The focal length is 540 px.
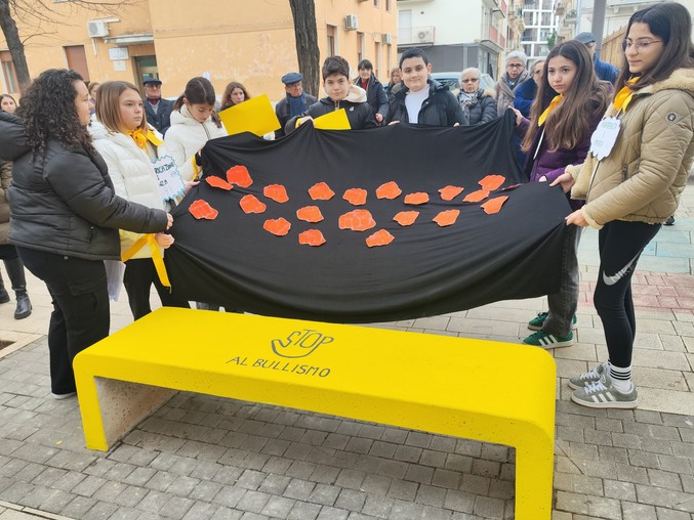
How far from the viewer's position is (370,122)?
14.1ft

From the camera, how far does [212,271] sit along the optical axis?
3.12 meters

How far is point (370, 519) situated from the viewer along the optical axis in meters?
2.22

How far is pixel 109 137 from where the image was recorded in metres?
3.04

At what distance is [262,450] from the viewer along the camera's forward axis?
270 cm

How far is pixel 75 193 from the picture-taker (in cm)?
262

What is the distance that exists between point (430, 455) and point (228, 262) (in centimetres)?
150

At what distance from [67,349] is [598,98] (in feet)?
11.0

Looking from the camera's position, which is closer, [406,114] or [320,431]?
[320,431]

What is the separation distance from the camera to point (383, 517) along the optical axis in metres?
2.23

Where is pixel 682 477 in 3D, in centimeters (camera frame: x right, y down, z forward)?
(144, 93, 237)

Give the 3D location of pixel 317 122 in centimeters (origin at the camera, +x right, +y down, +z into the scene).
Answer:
(-21, -95, 373)

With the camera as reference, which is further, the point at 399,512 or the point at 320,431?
the point at 320,431

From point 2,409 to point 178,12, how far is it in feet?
51.9

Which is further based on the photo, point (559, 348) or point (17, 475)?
point (559, 348)

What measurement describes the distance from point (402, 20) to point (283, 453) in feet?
108

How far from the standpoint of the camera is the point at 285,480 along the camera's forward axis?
2.48m

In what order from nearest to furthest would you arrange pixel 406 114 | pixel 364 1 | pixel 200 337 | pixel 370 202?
pixel 200 337
pixel 370 202
pixel 406 114
pixel 364 1

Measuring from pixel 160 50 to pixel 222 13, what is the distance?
227cm

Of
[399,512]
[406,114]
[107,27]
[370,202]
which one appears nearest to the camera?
[399,512]

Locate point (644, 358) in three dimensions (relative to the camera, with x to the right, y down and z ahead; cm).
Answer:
(182, 61, 338)

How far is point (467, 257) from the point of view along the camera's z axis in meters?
2.75

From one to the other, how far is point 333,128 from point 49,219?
1867 millimetres
